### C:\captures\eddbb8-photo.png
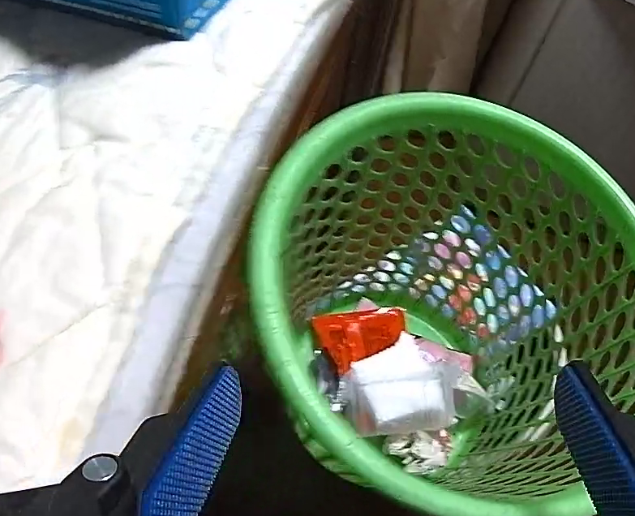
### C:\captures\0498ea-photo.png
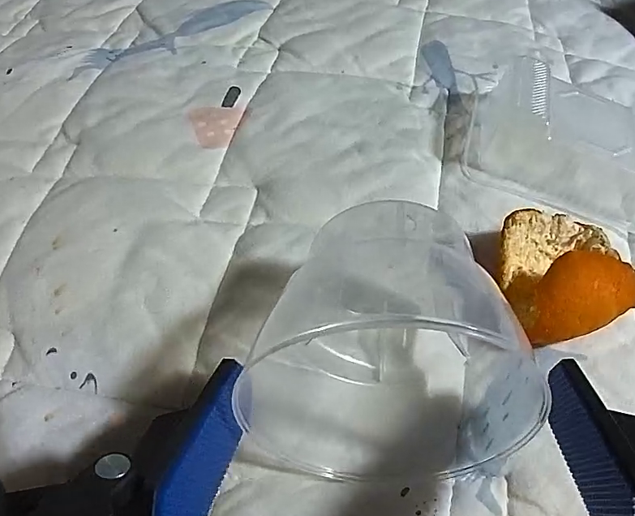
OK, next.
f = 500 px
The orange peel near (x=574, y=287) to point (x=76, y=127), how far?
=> 18.9 centimeters.
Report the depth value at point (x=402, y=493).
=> 11.8 centimeters.
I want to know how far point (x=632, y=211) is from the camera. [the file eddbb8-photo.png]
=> 29.5 centimeters.
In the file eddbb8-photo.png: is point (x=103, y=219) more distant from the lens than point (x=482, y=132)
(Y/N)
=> N.
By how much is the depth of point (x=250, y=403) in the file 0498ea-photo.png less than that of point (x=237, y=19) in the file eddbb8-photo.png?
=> 10.7 centimeters.
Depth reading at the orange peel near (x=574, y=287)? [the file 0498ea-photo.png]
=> 12.9 centimeters.
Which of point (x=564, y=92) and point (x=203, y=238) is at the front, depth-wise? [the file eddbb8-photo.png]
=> Point (x=203, y=238).
